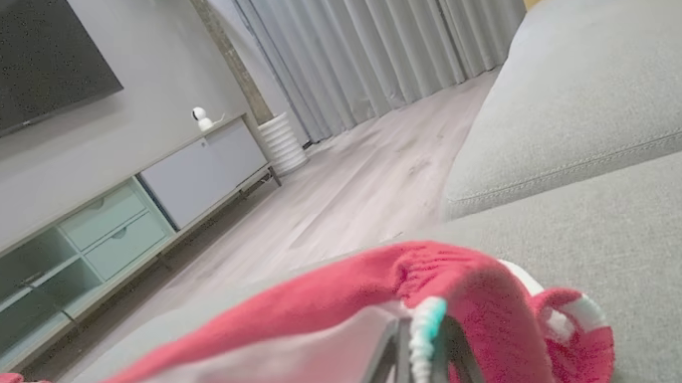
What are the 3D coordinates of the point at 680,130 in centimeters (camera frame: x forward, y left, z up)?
(49.2, -35.7, 6.9)

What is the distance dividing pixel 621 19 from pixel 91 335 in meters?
2.246

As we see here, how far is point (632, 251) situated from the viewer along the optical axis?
0.256 metres

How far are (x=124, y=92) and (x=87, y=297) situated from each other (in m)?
1.299

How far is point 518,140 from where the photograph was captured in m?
0.640

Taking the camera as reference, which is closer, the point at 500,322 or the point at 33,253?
the point at 500,322

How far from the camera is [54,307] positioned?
204.4cm

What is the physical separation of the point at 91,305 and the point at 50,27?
1.417 m

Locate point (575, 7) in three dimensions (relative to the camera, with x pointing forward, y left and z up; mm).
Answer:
(1506, -702, 551)

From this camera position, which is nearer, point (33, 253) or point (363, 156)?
point (33, 253)

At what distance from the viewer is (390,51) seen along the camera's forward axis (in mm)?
3850

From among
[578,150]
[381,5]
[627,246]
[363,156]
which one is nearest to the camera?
[627,246]

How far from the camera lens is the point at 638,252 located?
251 millimetres

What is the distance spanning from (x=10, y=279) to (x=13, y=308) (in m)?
0.115

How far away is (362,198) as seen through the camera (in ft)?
7.050

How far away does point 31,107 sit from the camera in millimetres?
2491

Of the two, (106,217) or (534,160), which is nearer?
(534,160)

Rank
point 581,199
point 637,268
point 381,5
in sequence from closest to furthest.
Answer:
point 637,268
point 581,199
point 381,5

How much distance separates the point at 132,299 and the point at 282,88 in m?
2.314

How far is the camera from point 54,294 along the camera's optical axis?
2063 mm

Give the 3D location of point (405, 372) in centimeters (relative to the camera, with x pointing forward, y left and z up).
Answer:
(8.0, -1.1, -3.1)

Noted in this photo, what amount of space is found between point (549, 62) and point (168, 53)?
284.3cm

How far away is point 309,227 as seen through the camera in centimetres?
214.4
